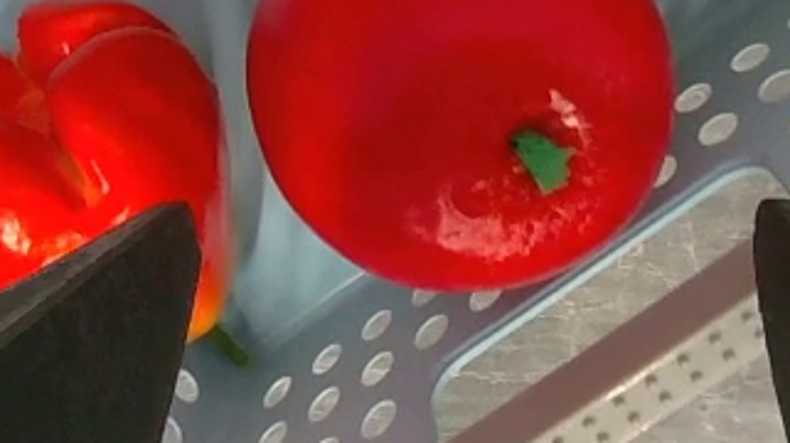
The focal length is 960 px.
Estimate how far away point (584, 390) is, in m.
0.159
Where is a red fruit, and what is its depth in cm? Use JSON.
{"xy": [461, 52], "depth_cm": 14.7}
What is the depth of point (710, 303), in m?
0.156
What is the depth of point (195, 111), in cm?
18.0
